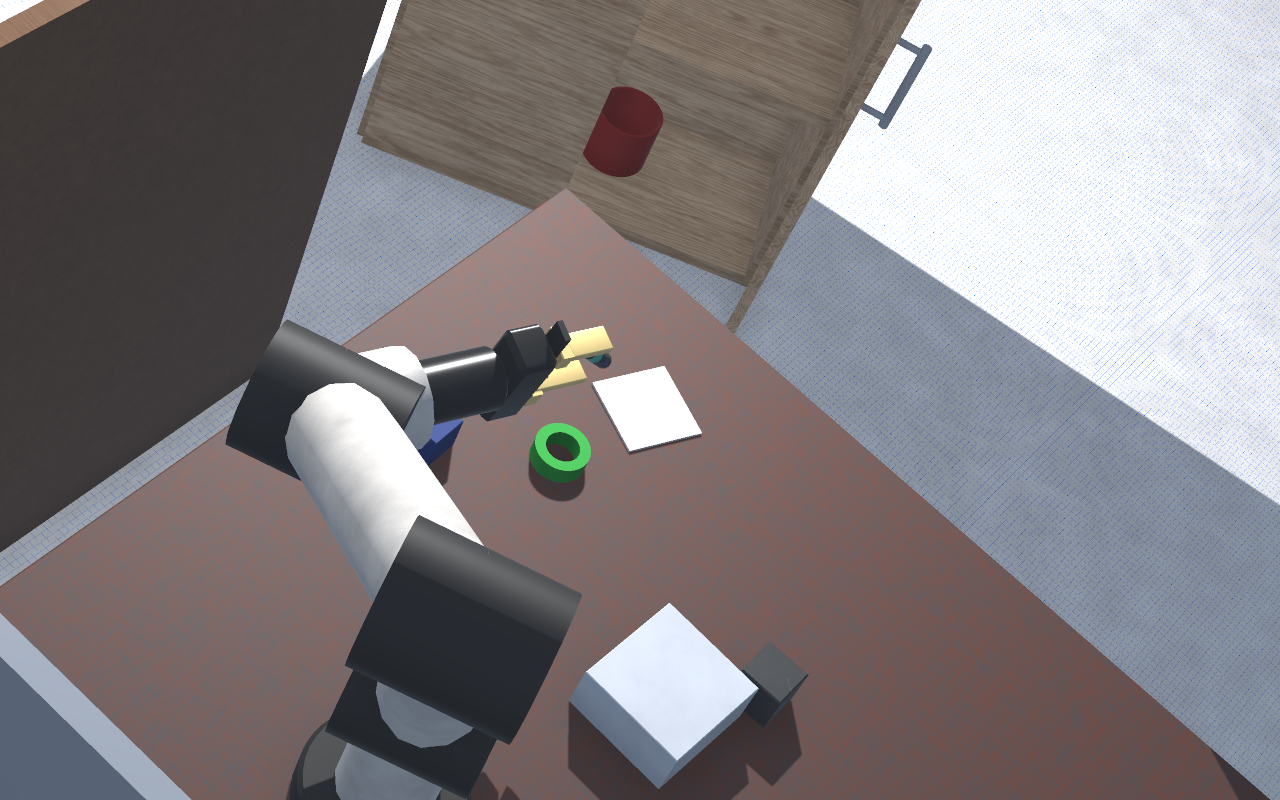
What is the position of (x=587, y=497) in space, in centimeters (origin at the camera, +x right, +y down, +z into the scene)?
(-4.7, 8.7, 222.9)

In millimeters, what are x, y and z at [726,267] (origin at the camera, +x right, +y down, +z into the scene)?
(114, -174, 3267)

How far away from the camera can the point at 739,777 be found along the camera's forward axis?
6.905ft

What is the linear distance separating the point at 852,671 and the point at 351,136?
4.254 ft

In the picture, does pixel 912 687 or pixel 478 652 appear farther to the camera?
pixel 912 687

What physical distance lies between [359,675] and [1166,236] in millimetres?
2090

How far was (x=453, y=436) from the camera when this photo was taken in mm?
2195

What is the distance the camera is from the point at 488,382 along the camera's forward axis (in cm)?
193.1

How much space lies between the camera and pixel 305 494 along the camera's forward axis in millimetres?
2136

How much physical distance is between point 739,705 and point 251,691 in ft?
1.330

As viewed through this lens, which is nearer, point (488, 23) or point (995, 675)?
point (995, 675)

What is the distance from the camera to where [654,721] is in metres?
2.051

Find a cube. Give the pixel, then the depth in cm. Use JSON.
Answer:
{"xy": [772, 683], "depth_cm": 211.8}

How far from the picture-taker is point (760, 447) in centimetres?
232.7

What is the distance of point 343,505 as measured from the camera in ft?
5.586

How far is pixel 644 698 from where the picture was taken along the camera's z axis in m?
2.061

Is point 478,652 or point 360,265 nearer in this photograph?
point 478,652

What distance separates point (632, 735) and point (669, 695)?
4.6 centimetres
